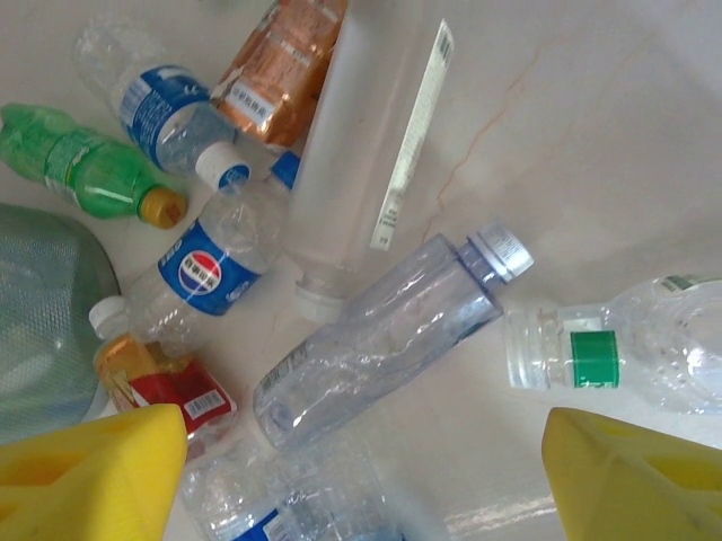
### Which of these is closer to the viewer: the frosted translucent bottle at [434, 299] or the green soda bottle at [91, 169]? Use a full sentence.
When the frosted translucent bottle at [434, 299] and the green soda bottle at [91, 169] are compared by distance to the camera, the closer is the frosted translucent bottle.

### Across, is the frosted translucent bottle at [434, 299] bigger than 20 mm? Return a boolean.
True

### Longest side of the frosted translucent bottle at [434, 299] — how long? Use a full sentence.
Measured end to end, the frosted translucent bottle at [434, 299] is approximately 178 mm.

